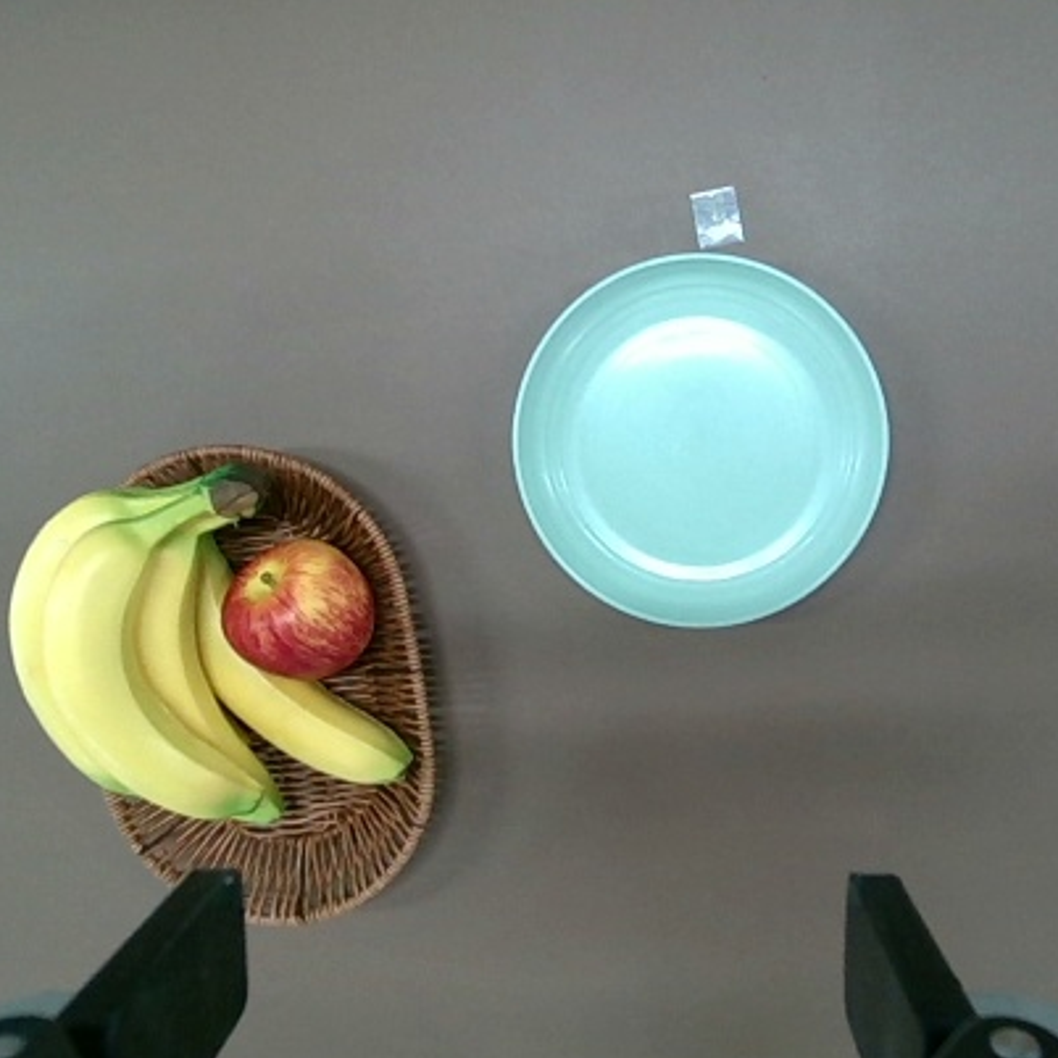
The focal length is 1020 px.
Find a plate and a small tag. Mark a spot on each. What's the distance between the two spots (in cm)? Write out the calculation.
Plate: pixel (704, 443), depth ≈ 55.5 cm
Small tag: pixel (717, 217), depth ≈ 54.5 cm
Offset across the image ≈ 12.1 cm
Depth offset = 55.5 − 54.5 = 1.0 cm
Total distance = √(offset across the image² + depth offset²) = √(12.1² + 1.0²) = 12.1 cm
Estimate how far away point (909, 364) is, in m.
0.54
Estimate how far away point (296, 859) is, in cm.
60.3
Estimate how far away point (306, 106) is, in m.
0.56
